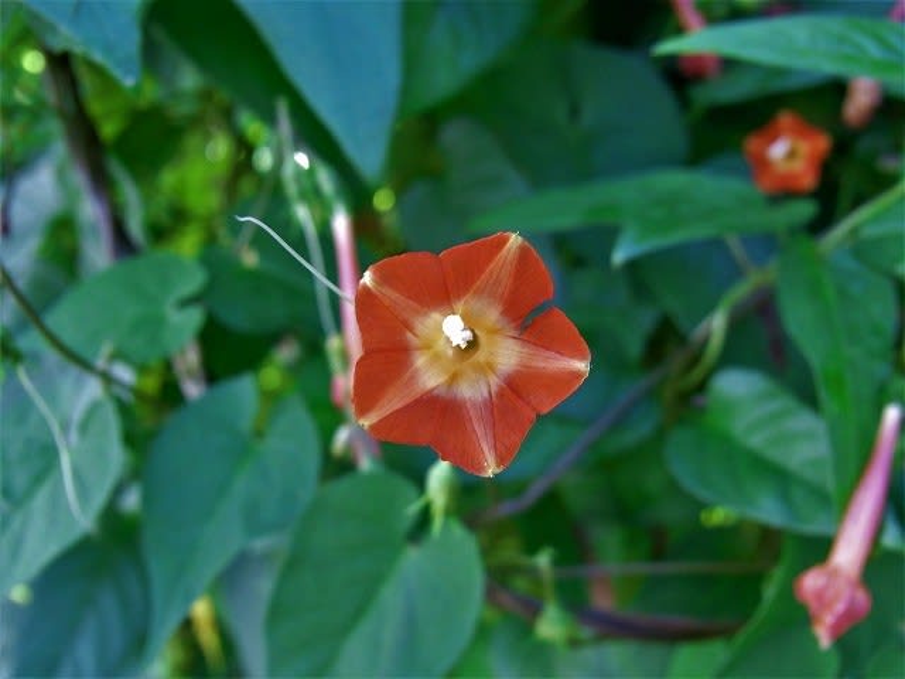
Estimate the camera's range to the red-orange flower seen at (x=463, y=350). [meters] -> 0.146m
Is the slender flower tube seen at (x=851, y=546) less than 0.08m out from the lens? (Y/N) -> N
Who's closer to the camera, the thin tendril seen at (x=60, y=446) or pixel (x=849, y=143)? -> the thin tendril seen at (x=60, y=446)
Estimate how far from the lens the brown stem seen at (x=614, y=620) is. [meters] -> 0.205m
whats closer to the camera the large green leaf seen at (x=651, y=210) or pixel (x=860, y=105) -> the large green leaf seen at (x=651, y=210)
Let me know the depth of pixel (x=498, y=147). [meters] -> 0.232m
